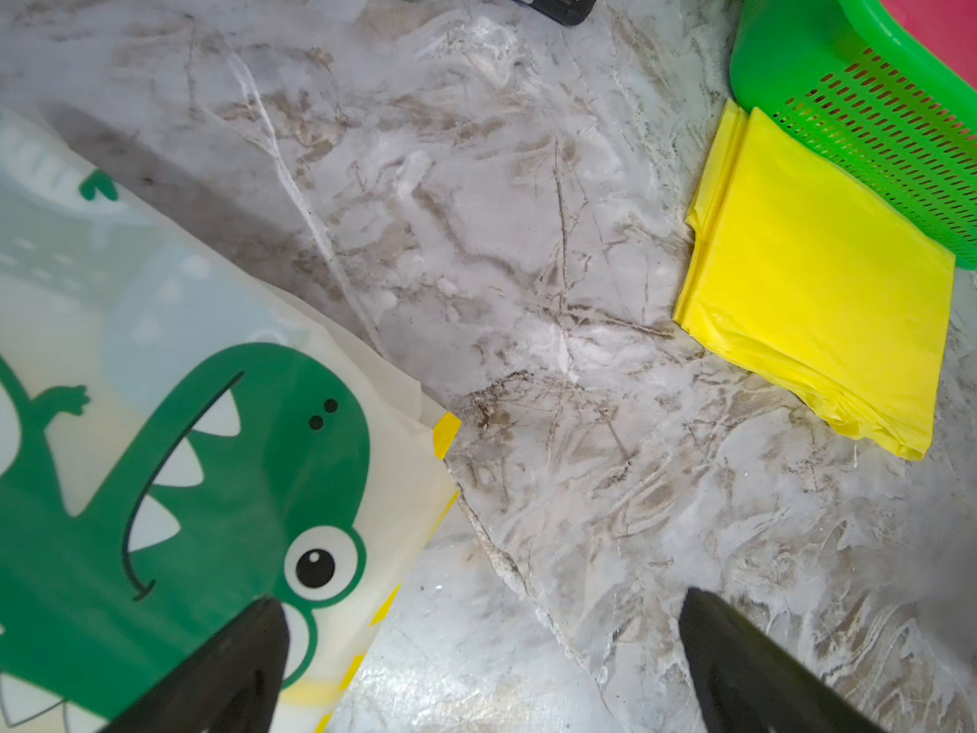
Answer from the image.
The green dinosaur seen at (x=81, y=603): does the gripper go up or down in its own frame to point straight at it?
down
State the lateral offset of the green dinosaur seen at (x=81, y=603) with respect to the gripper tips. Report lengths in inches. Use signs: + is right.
-5.0
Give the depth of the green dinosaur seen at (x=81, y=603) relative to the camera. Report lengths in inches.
5.0
